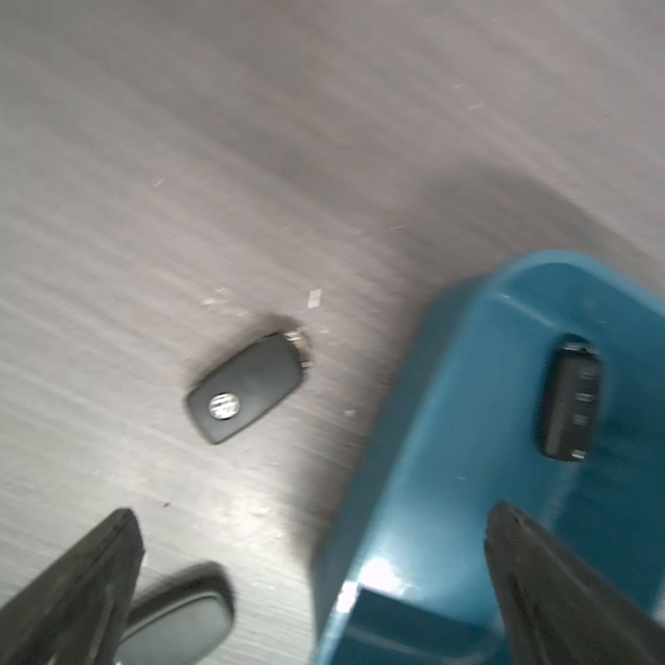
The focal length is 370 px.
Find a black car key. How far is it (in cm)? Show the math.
Pixel: (242, 389)
Edges: (233, 356), (269, 409)
Size in pixels = √((269 − 233)² + (409 − 356)²) = 64 px
Real size ≈ 3.3 cm
Distance from the camera = focal length × real size / size in pixels = 370 × 3.3 / 64 = 19.1 cm
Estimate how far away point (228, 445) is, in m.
0.211
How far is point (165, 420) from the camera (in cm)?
20.4
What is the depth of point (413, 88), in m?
0.214
